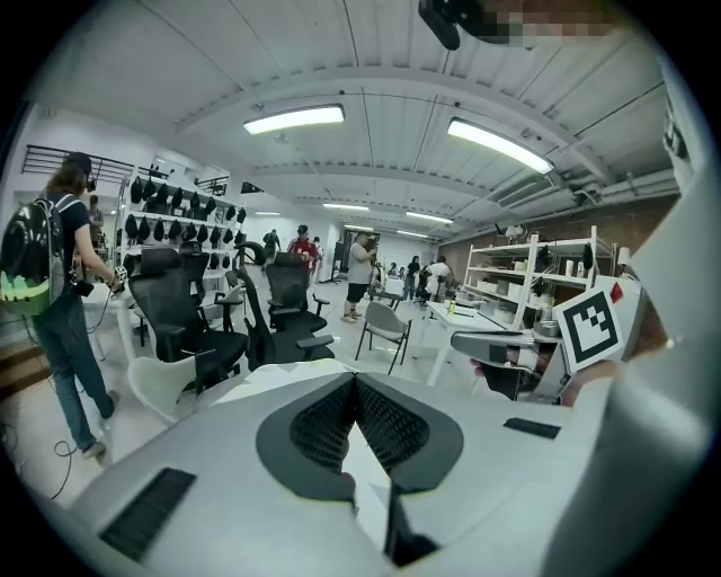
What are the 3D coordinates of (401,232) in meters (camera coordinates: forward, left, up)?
(5.439, -1.472, 1.868)

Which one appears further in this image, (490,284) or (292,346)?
(490,284)

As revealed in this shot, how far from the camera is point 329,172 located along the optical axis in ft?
9.407

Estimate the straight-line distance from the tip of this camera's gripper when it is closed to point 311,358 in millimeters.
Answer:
1015

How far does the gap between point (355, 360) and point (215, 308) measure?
5.144ft

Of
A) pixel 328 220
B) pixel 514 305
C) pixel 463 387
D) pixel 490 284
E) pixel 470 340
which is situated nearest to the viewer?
pixel 470 340

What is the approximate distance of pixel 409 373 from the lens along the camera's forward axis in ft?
5.947

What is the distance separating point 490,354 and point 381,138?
2806 mm

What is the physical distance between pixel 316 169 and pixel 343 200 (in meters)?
2.170

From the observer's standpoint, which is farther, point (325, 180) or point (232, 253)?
point (325, 180)

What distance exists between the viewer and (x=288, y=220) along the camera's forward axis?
17.521ft

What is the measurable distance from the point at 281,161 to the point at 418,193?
306.9cm

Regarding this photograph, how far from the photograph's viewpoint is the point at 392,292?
2937 millimetres

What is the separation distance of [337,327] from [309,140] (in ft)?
10.077

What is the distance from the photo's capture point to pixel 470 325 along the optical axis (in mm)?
1324

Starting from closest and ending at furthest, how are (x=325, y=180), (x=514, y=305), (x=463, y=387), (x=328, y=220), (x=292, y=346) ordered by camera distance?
(x=292, y=346)
(x=463, y=387)
(x=514, y=305)
(x=325, y=180)
(x=328, y=220)

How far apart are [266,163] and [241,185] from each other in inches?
27.22

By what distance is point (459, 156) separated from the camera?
1904 millimetres

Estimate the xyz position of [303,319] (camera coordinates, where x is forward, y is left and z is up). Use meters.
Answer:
(1.759, 0.578, -0.334)

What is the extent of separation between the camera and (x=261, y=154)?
246.9 cm

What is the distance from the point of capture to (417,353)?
214.1 centimetres

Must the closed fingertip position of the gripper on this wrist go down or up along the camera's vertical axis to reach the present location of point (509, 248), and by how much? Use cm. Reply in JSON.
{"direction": "up", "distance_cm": 73.8}

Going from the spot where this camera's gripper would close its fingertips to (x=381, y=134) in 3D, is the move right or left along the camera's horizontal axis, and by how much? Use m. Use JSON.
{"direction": "right", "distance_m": 0.315}

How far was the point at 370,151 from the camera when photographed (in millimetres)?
2280

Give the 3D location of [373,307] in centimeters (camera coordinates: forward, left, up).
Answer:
(166.8, -15.7, -18.6)

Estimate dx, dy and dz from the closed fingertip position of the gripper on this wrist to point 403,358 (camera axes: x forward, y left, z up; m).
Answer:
(1.983, -0.598, -0.874)

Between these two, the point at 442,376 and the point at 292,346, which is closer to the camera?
the point at 292,346
